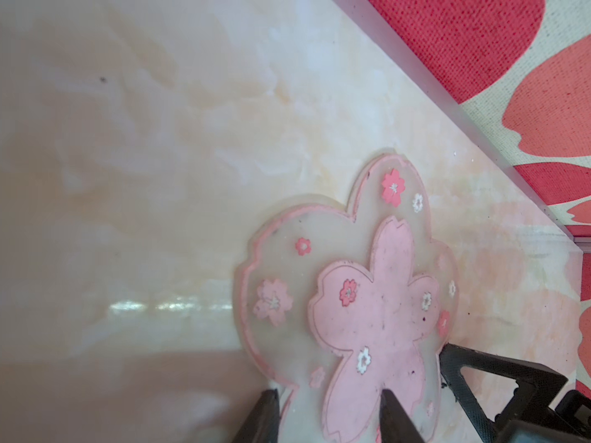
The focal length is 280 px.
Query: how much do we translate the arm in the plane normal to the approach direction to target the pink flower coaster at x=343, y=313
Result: right: 0.8 cm and up: 1.0 cm
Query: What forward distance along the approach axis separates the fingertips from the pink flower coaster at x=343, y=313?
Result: 3.1 cm
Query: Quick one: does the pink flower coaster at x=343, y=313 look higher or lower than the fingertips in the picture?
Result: higher
